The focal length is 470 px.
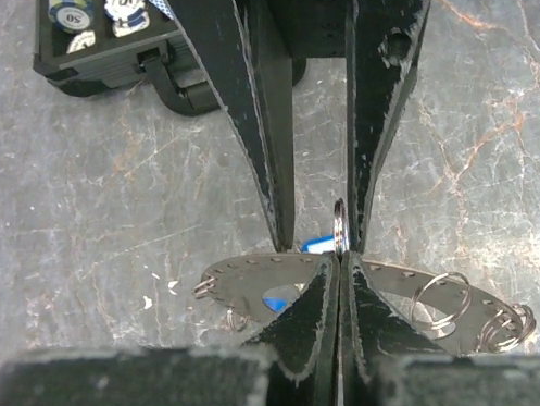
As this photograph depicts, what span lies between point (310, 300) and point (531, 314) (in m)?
0.290

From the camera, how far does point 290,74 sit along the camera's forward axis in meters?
0.177

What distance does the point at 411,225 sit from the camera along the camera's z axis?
0.369 m

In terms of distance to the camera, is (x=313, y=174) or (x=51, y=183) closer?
(x=313, y=174)

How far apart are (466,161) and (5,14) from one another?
0.524 meters

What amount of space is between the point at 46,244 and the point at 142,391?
466 mm

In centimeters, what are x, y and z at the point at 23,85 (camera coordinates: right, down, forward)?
(-25.0, -12.1, 53.0)

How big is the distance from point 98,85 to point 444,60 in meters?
0.322

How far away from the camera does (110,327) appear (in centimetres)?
41.5

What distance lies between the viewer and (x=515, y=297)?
12.97 inches

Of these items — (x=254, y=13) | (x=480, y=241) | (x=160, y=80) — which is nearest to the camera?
(x=254, y=13)

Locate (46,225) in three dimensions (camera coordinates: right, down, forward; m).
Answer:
(-0.200, 0.021, 0.465)

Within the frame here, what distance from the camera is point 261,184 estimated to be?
157mm

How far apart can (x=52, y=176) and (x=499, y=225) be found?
40.8 cm

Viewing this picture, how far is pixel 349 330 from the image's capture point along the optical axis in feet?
0.289

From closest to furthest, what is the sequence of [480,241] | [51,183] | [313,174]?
[480,241] → [313,174] → [51,183]

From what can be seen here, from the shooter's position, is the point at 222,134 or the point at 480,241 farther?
the point at 222,134

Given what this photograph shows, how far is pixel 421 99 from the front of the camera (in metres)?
0.402

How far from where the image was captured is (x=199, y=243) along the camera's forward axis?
417 mm

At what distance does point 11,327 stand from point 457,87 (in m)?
0.439

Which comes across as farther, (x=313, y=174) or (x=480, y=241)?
(x=313, y=174)

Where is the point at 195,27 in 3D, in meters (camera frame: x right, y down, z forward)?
(-0.019, -0.047, 0.130)

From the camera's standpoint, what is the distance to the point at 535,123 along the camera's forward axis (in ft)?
1.202
